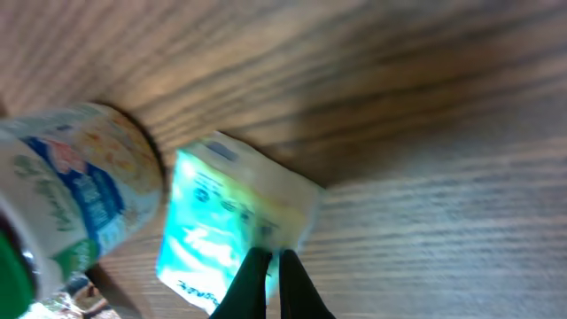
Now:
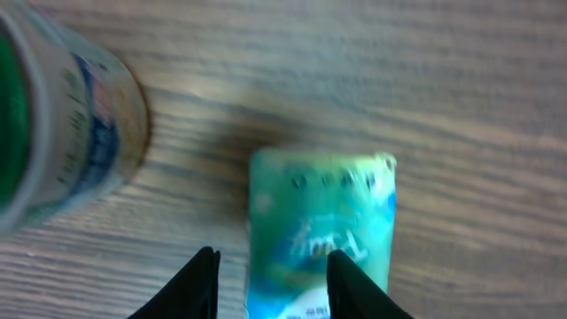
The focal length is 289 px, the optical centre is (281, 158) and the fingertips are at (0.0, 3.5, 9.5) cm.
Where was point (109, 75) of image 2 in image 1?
[73, 130]
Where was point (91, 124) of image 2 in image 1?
[61, 181]
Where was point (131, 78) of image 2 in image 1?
[110, 114]
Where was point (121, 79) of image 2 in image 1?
[92, 124]
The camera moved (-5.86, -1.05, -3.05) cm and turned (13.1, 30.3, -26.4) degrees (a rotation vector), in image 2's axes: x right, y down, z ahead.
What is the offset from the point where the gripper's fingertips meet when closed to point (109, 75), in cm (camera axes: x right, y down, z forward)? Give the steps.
In image 1: (73, 130)
Lens distortion: small
With the camera's turn undone = (73, 130) rotated by (-13.1, -30.3, 26.4) degrees = (-258, -15)
Disparity in x = -258 - 109 = -367 px
Pixels from centre = -258 - 281 = -539 px
Depth = (focal length × move right - pixels from centre × move ahead) / disparity = (289 × (-5.86) - (-539) × (-3.05)) / (-367) = (-1693.54 - 1643.95) / (-367) = -3337.49 / (-367) = 9.1 cm
Right of the camera = (x - centre x) × depth / focal length = (109 - 281) × 9.1 / 289 = -5.4 cm
Down from the camera = (y - centre y) × depth / focal length = (75 - 158) × 9.1 / 289 = -2.6 cm
Offset = (right, down, depth) - fingertips = (-5.4, -2.6, 9.1) - (0.0, 3.5, 9.5) = (-5.4, -6.1, -0.4) cm
Between the fingers? no
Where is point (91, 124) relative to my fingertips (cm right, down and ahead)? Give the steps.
In image 1: (61, 181)
Lens distortion: small
With the camera's turn undone = (61, 181) rotated by (-13.1, -30.3, 26.4) degrees = (-398, 38)
Disparity in x = -398 - 91 = -489 px
Pixels from centre = -398 - 281 = -679 px
Depth = (focal length × move right - pixels from centre × move ahead) / disparity = (289 × (-5.86) - (-679) × (-3.05)) / (-489) = (-1693.54 - 2070.95) / (-489) = -3764.49 / (-489) = 7.7 cm
Right of the camera = (x - centre x) × depth / focal length = (91 - 281) × 7.7 / 289 = -5.1 cm
Down from the camera = (y - centre y) × depth / focal length = (124 - 158) × 7.7 / 289 = -0.9 cm
Offset = (right, down, depth) - fingertips = (-5.1, -0.9, 7.7) - (0.0, 3.5, 9.5) = (-5.1, -4.4, -1.8) cm
Between the fingers? no
